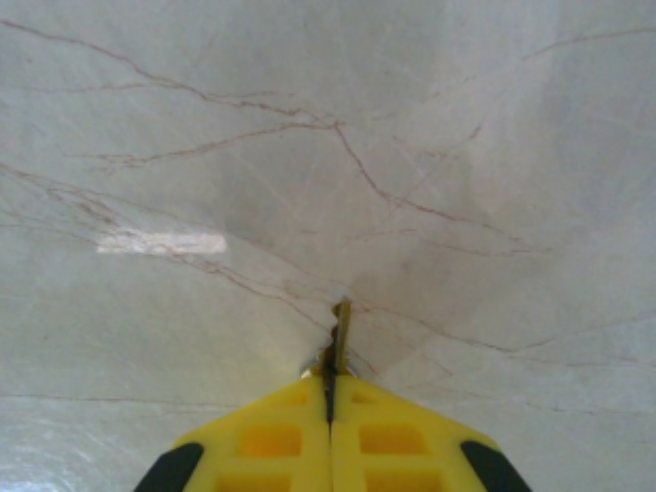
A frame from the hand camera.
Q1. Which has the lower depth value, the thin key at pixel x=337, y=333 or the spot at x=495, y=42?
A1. the spot at x=495, y=42

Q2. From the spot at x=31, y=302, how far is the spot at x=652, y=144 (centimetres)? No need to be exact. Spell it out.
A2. thirteen centimetres

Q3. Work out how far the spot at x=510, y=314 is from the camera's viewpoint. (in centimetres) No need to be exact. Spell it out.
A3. eight centimetres

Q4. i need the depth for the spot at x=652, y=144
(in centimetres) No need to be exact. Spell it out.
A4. seven centimetres

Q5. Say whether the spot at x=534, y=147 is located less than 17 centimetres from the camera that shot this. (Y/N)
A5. Y

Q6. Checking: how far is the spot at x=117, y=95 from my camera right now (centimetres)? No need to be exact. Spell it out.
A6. seven centimetres

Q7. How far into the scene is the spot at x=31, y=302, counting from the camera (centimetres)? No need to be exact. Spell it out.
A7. nine centimetres

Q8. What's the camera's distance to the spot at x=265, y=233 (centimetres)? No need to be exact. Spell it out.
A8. eight centimetres

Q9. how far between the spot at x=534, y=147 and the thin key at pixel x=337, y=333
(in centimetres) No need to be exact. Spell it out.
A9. five centimetres

